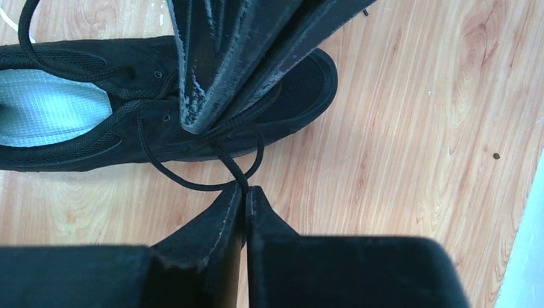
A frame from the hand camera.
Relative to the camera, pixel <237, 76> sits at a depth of 100mm.
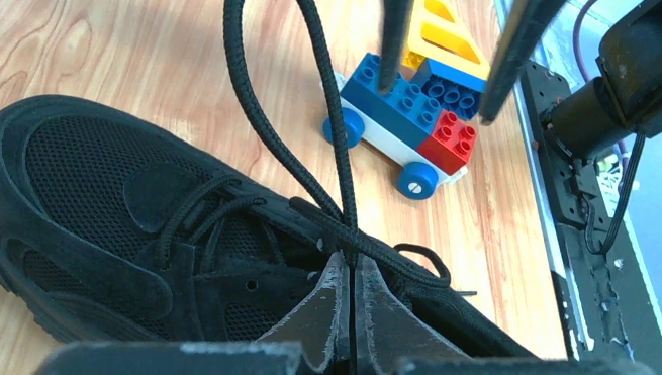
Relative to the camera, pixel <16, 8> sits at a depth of 257mm.
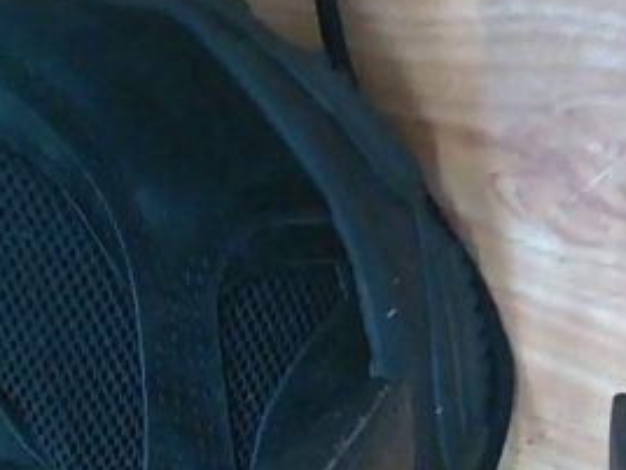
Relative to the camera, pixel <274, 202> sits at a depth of 165mm.
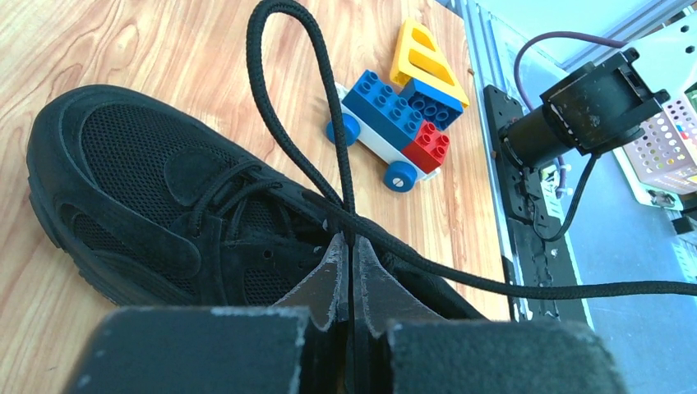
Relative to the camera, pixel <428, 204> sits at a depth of 334mm.
